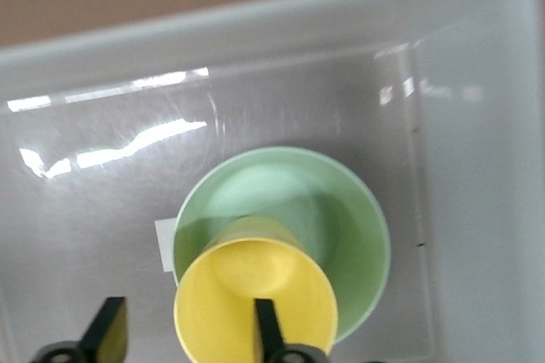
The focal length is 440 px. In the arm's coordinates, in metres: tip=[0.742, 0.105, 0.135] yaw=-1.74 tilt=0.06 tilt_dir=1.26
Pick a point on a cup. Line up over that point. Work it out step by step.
Cup: at (254, 259)
Spot straight below the gripper: (210, 259)
Gap right in the image ≈ 0.027 m
Gap up in the image ≈ -0.004 m
Image right, in the arm's axes = (cos(yaw), sin(yaw)) = (cos(-1.74), sin(-1.74)) = (-0.168, -0.986)
Image up, in the arm's axes = (-sin(yaw), cos(yaw)) = (0.986, -0.168)
Move = gap right * image right + gap up * image up = 0.027 * (-0.168, -0.986) + (-0.004) * (0.986, -0.168) = (-0.008, -0.026) m
Target = tip + move = (0.742, 0.105) + (-0.008, -0.026) = (0.734, 0.079) m
Distance to move = sqrt((-0.008)^2 + (-0.026)^2) = 0.027 m
Lined up before moving (within 0.02 m)? 0.027 >= 0.02, so no
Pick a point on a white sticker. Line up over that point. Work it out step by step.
White sticker: at (165, 225)
Spot straight below the gripper: (210, 259)
Gap right in the image ≈ -0.031 m
Gap up in the image ≈ 0.018 m
Image right, in the arm's axes = (cos(yaw), sin(yaw)) = (cos(-1.74), sin(-1.74)) = (-0.168, -0.986)
Image up, in the arm's axes = (-sin(yaw), cos(yaw)) = (0.986, -0.168)
Move = gap right * image right + gap up * image up = -0.031 * (-0.168, -0.986) + 0.018 * (0.986, -0.168) = (0.023, 0.028) m
Target = tip + move = (0.742, 0.105) + (0.023, 0.028) = (0.765, 0.133) m
Distance to move = sqrt(0.023^2 + 0.028^2) = 0.036 m
Lined up before moving (within 0.02 m)? 0.036 >= 0.02, so no
